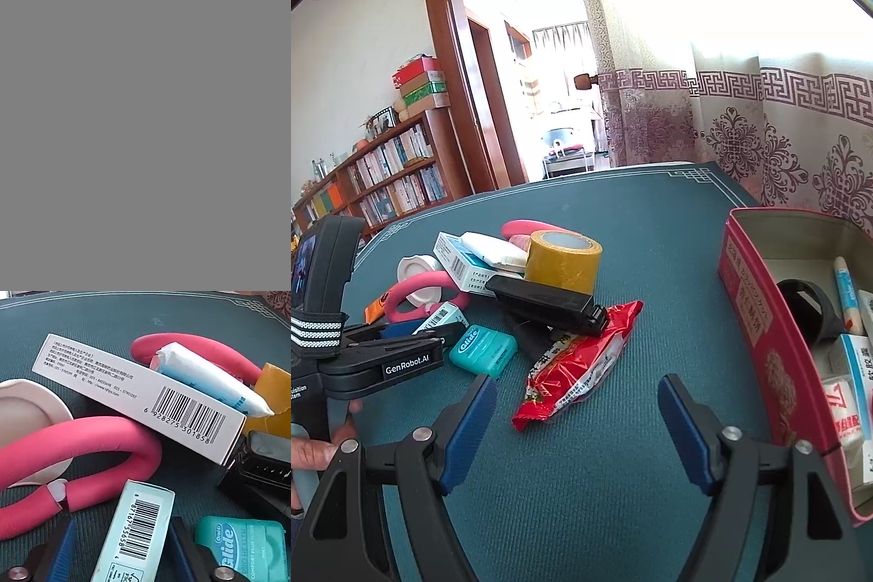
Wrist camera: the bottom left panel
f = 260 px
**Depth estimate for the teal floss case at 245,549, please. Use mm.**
The teal floss case at 245,549 sits about 106 mm away.

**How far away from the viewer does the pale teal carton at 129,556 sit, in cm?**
Roughly 9.7 cm from the viewpoint.

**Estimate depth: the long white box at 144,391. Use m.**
Maybe 0.110 m.

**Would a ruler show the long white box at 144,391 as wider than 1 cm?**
yes

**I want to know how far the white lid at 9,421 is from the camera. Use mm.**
118 mm, roughly.

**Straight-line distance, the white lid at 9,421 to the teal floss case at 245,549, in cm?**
I get 12.9 cm.

